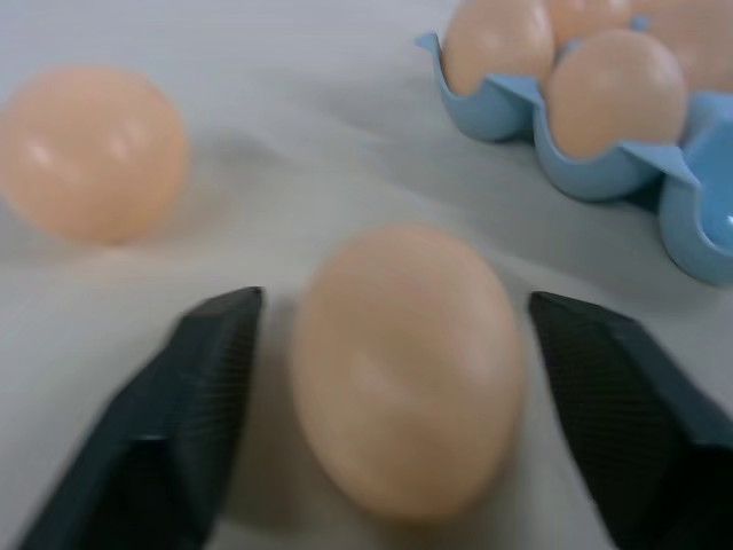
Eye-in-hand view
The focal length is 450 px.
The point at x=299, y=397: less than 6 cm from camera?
nope
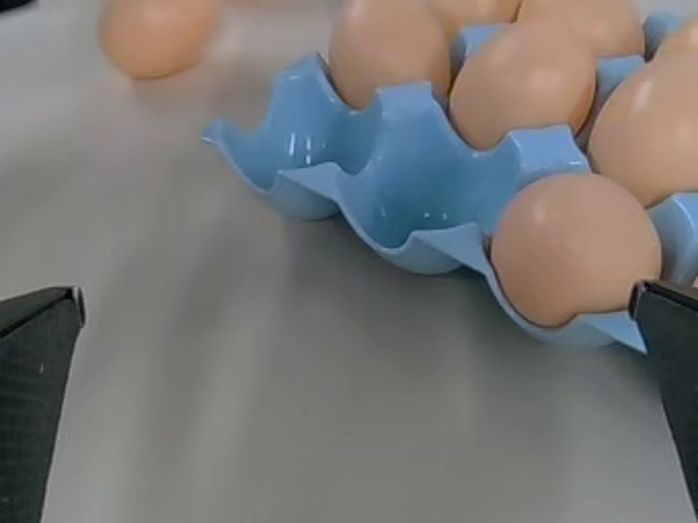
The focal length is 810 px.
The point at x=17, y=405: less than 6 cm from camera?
nope
